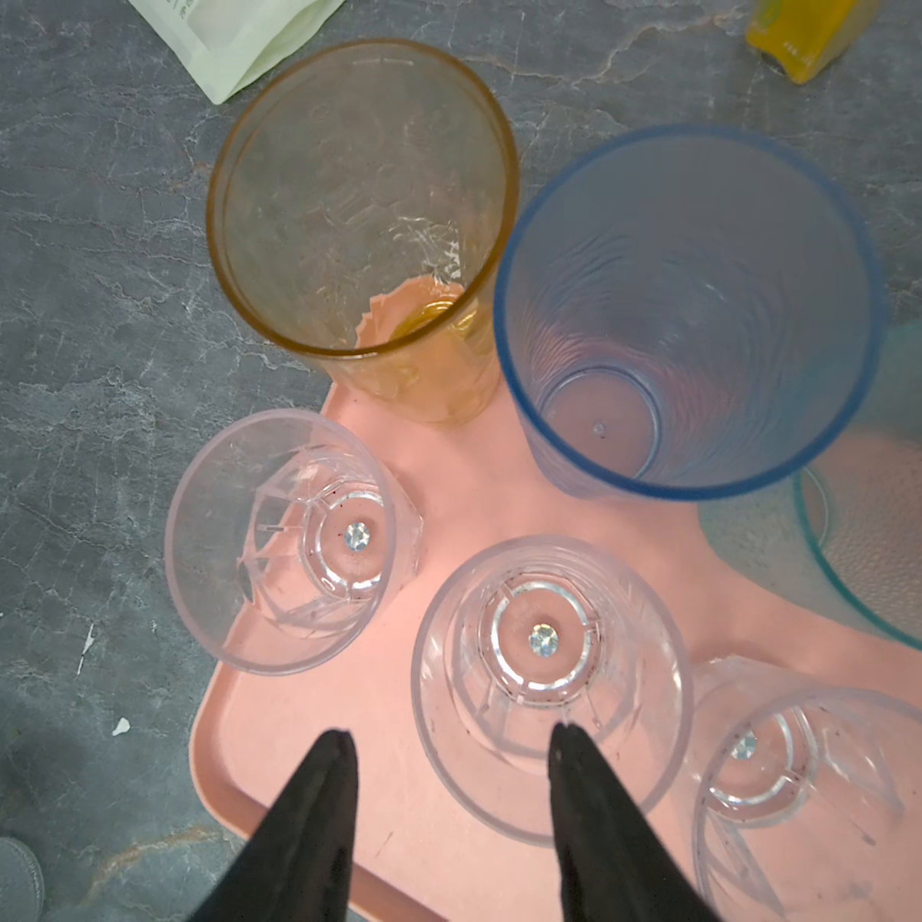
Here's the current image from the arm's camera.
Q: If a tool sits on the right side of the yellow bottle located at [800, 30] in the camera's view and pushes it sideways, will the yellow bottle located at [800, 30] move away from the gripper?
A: no
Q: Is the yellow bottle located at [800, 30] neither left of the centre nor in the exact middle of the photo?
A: yes
